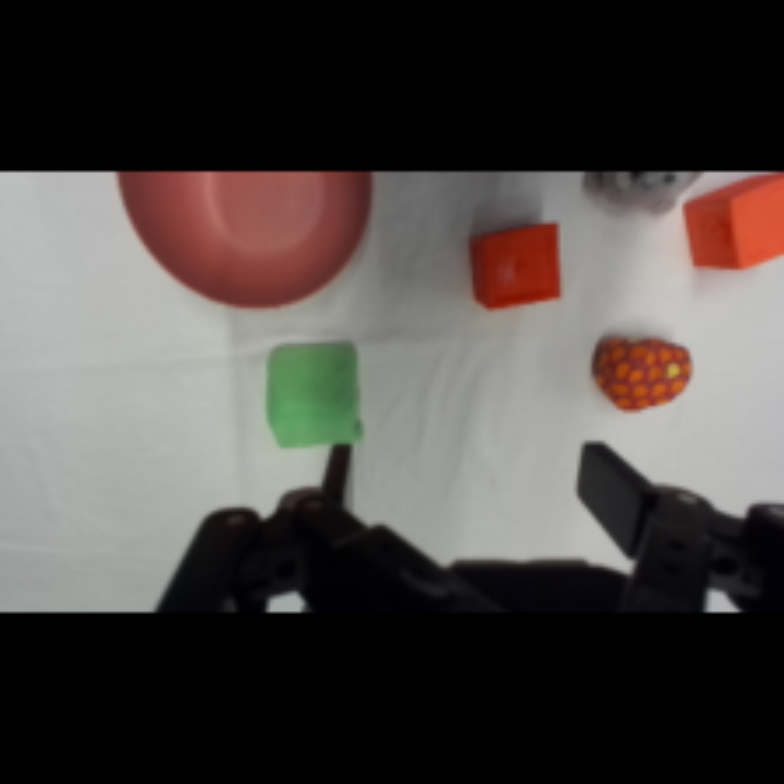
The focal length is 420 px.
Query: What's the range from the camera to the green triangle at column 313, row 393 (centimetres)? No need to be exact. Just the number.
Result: 36
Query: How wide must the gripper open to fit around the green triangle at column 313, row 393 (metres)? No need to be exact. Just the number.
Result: 0.08
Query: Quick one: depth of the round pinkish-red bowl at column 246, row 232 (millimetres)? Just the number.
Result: 355
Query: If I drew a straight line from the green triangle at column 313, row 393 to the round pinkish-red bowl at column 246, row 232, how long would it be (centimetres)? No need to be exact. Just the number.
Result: 15
